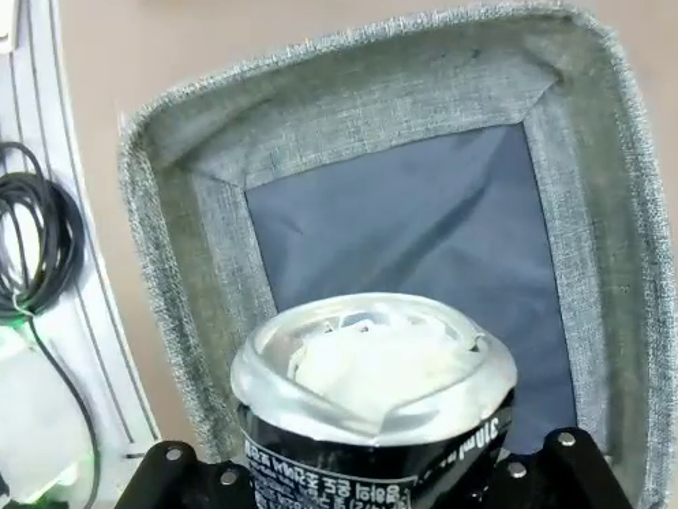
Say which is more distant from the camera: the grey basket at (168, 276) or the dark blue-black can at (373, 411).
grey basket

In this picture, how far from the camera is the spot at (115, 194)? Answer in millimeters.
279

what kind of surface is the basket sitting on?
it's sitting on a plain tan or beige surface.

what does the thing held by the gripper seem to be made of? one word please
metal

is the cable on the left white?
no, it's black

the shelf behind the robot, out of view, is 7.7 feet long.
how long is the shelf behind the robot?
the shelf is 7.7 feet long.

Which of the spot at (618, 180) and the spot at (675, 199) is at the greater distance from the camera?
spot at (675, 199)

